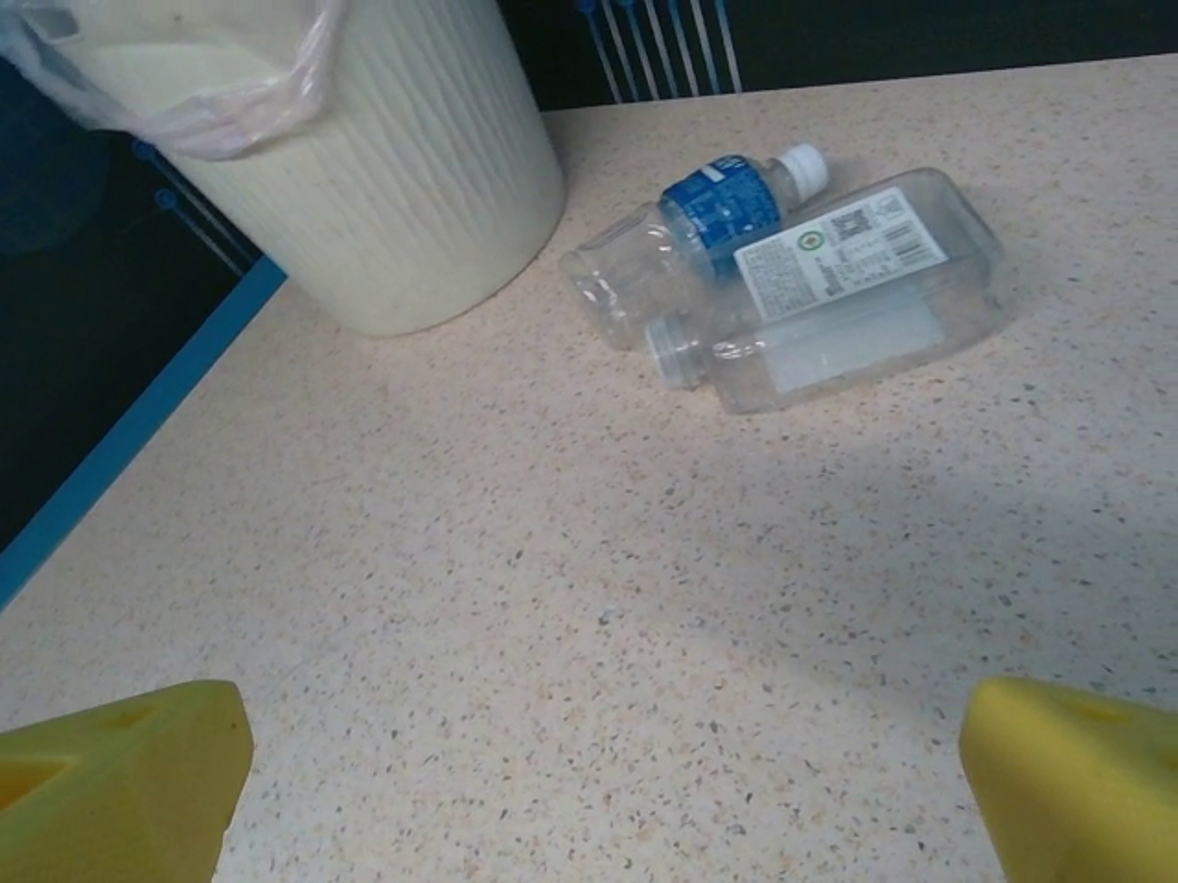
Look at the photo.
(1) Give me the width of the bottle seen at [873, 289], please. Give it in cm. Digits only.
Solution: 8.7
(2) Check which of the bottle seen at [873, 289] and the white cap seen at [803, 160] is farther from the camera.
Solution: white cap
(3) Estimate the physical length of the bottle seen at [873, 289] from the picture. Give it in cm. Digits only.
Solution: 16.1
(4) Give the depth of the blue label seen at [726, 197] relative to the camera. Give it in cm. Digits only.
Solution: 38.9
